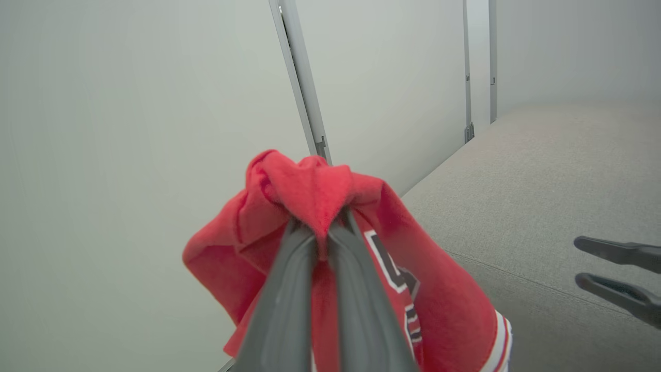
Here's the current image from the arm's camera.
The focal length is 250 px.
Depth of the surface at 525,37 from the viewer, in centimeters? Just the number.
112.6
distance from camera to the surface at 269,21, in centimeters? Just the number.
59.5
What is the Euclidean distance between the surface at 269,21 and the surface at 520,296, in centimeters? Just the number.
73.3
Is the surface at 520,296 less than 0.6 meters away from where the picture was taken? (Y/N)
Y
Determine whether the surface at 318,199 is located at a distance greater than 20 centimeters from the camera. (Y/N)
N
